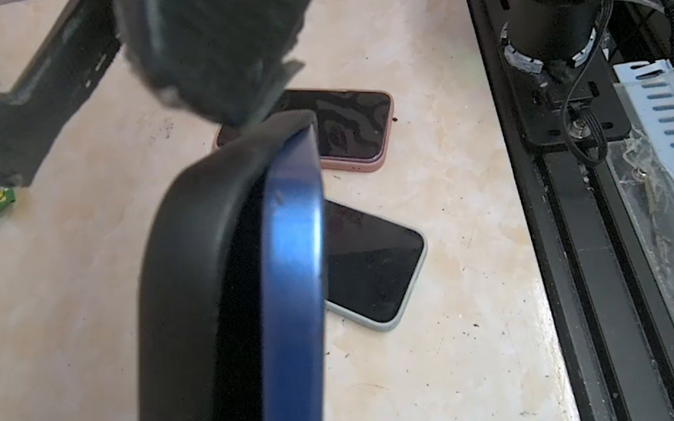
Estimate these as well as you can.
depth of pixel <34, 79>
I need it in centimetres.

~9.1 cm

Pixel <531, 141> to pixel <400, 244>, how far, in centimetres?

~12.4 cm

distance from camera to pixel <67, 409>, in centimetres?

~34.5 cm

